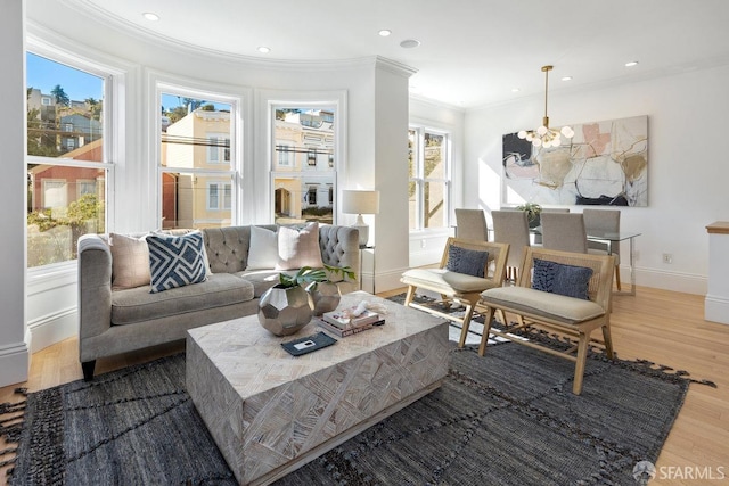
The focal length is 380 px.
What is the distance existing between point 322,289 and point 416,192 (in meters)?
4.39

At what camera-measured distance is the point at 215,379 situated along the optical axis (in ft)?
5.40

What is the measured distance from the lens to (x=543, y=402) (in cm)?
216

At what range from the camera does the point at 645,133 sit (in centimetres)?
488

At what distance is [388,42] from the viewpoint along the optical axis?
13.2ft

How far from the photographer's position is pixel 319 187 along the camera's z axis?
4.86m

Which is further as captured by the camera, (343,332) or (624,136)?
(624,136)

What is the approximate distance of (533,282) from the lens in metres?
2.85

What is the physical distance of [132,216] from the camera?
366 cm

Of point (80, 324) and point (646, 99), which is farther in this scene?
point (646, 99)

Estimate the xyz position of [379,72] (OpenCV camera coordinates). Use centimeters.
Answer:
(18, -205, 455)

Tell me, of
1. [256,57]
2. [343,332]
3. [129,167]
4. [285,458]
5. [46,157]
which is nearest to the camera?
[285,458]

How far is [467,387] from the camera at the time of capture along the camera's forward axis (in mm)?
2312

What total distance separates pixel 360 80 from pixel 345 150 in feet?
2.80

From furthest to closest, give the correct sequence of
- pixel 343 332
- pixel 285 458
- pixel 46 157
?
pixel 46 157 → pixel 343 332 → pixel 285 458

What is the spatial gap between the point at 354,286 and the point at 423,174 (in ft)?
10.6

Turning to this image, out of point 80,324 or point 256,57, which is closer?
point 80,324

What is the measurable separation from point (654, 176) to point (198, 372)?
5631 mm

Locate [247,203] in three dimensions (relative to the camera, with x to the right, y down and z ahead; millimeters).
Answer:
(-1371, -468, 4457)

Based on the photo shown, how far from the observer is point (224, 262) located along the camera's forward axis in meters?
3.64

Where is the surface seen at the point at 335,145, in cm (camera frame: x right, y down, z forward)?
(-37, -124, 481)

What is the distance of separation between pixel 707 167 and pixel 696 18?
191 cm

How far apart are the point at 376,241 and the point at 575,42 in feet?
9.85
